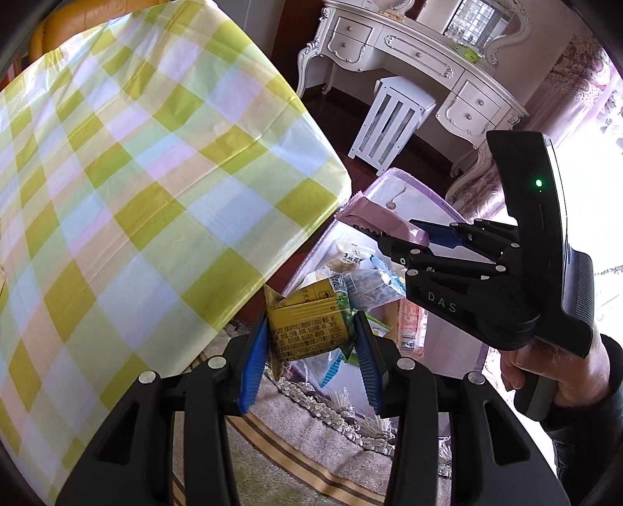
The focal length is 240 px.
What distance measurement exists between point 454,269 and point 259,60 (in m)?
0.285

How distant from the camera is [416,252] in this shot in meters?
0.157

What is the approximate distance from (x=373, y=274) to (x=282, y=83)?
26.4 centimetres

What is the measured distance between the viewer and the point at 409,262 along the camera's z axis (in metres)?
0.151

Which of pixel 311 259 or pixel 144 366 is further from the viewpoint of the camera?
pixel 311 259

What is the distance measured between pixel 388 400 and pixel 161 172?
26.0 cm

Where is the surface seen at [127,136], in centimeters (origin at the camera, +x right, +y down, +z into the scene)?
(-23.0, -15.2, 20.3)

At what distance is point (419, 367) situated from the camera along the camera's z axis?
0.072m

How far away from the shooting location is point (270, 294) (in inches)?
4.85

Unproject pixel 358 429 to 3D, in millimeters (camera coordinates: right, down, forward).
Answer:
(33, 122, 137)

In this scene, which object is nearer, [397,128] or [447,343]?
[447,343]

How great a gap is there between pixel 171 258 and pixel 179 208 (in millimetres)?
50

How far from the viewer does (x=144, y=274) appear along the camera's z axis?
0.156 meters

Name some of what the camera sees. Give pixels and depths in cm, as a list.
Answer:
- box (436, 202): 34.2 cm
- rug (312, 440): 11.2 cm
- yellow drink carton (308, 323): 10.9 cm
- pink packet (374, 218): 19.7 cm

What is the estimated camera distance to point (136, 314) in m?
0.142

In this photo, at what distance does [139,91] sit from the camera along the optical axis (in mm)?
213

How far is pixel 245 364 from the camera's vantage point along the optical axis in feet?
0.255

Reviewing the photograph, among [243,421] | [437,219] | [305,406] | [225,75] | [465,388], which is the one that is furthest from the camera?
[437,219]
